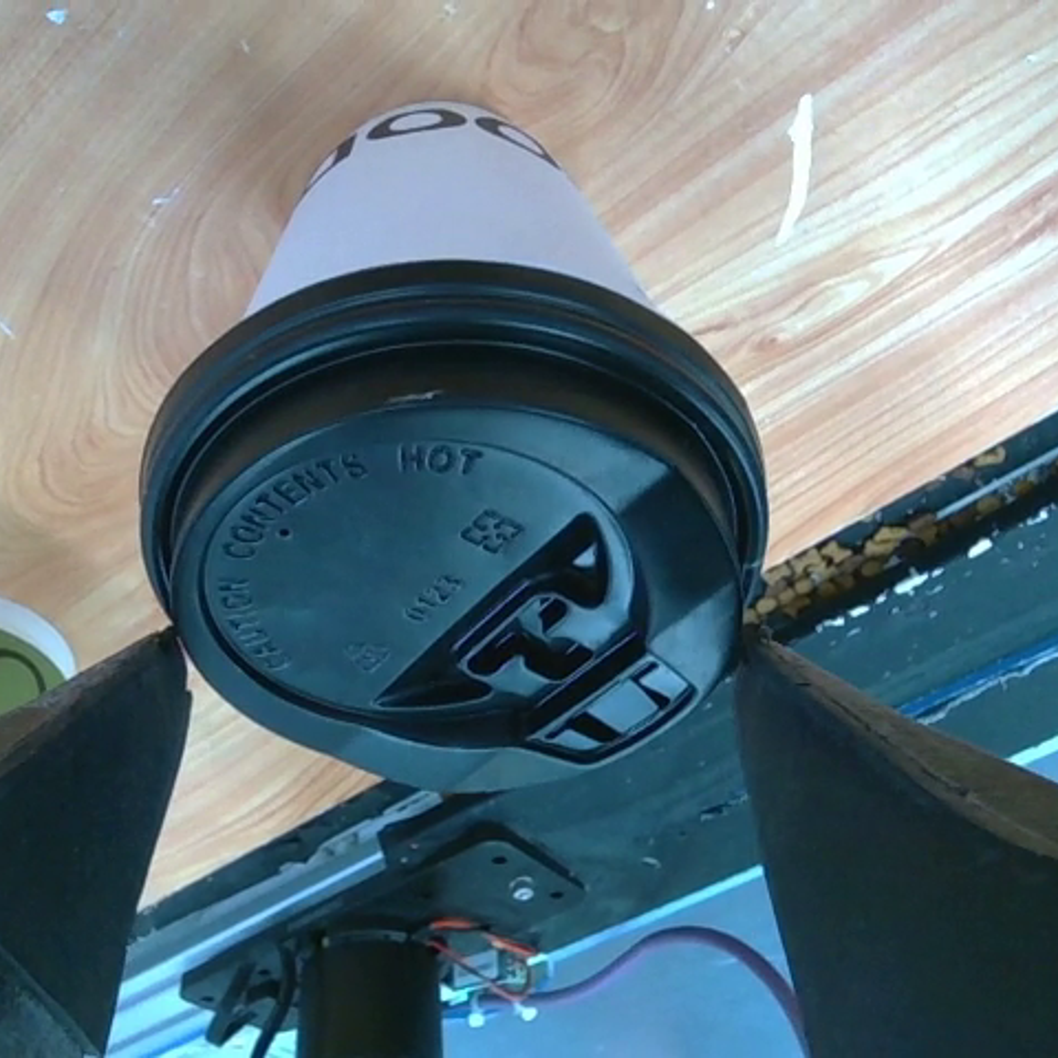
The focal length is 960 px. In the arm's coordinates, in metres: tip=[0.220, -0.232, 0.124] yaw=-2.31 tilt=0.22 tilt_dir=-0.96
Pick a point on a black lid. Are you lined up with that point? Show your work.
Black lid: pixel (455, 585)
Where the gripper would land: (460, 649)
Gap right in the image ≈ -0.001 m
Gap up in the image ≈ 0.023 m
Image right, in the arm's axes = (cos(yaw), sin(yaw)) = (cos(-2.31), sin(-2.31)) = (-0.674, -0.739)
Image up, in the arm's axes = (-sin(yaw), cos(yaw)) = (0.739, -0.674)
Move = gap right × image right + gap up × image up = -0.001 × (-0.674, -0.739) + 0.023 × (0.739, -0.674) = (0.018, -0.015) m
New position = tip + move = (0.220, -0.232) + (0.018, -0.015) = (0.238, -0.247) m
Distance to move = √(0.018² + (-0.015)²) = 0.023 m
Lined up (within 0.02 m)? 0.023 ≥ 0.02, so no
